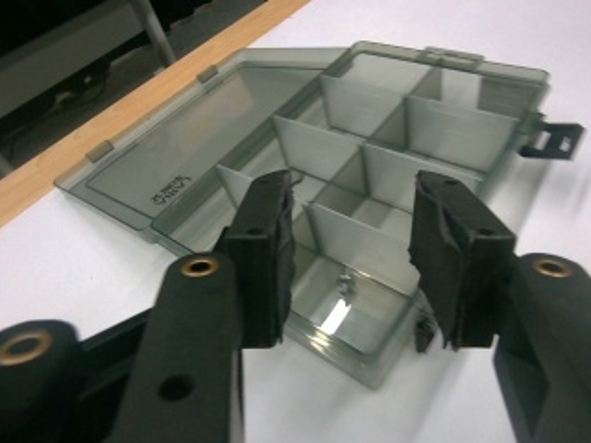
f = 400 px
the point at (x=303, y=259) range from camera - 21 cm
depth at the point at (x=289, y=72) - 34 cm
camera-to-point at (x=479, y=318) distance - 8 cm
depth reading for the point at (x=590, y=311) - 6 cm
